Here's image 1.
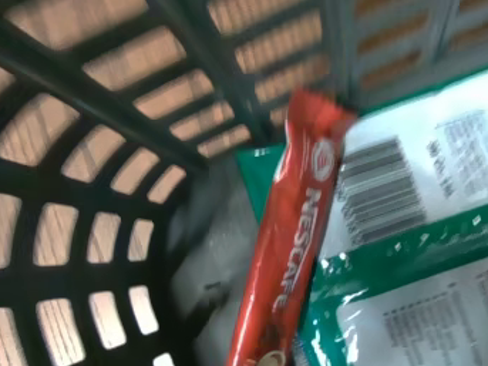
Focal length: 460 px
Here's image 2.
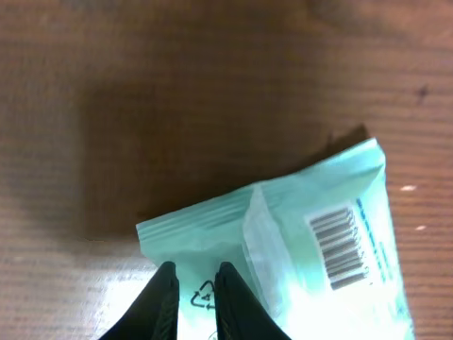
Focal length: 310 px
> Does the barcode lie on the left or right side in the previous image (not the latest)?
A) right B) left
A
